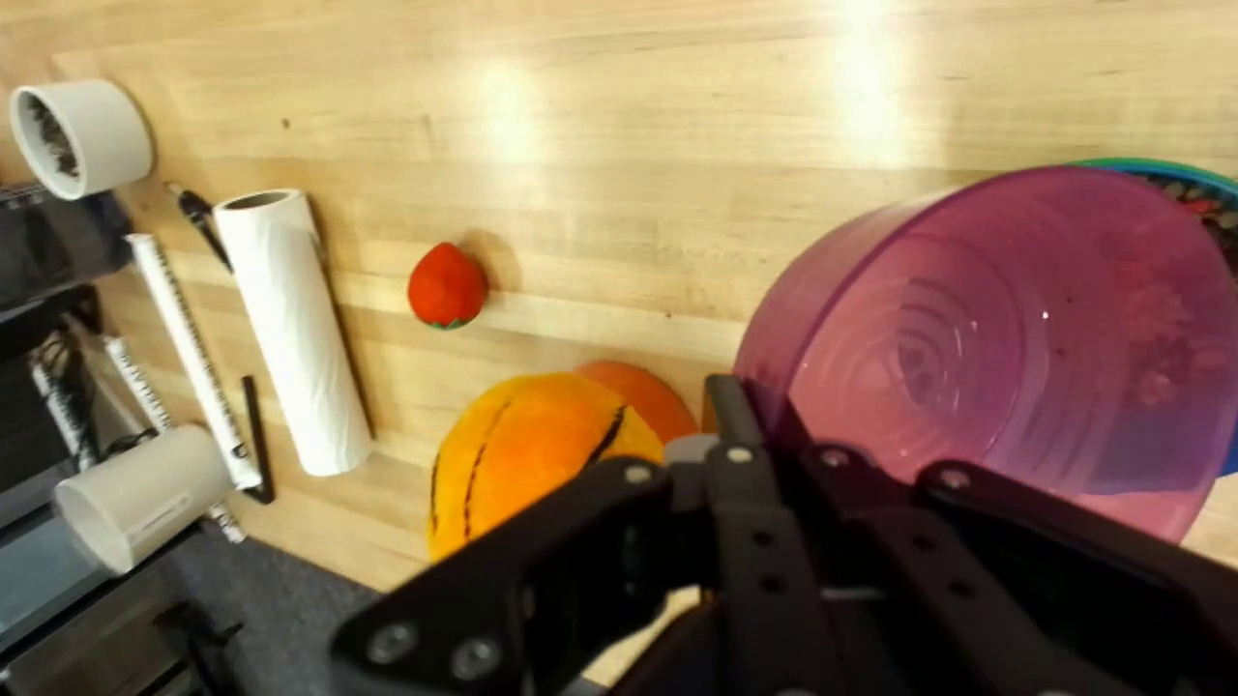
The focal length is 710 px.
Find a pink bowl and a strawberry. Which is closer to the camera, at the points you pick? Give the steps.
Pink bowl: at (919, 340), depth ≈ 20.7 cm
Strawberry: at (448, 284), depth ≈ 40.4 cm
Depths: 20.7 < 40.4
Closer: pink bowl
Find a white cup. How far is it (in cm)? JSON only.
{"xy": [81, 139], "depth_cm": 50.2}
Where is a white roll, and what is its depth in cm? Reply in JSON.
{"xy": [291, 328], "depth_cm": 48.4}
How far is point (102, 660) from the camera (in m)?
3.643
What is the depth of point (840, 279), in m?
0.143
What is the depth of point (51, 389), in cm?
77.3
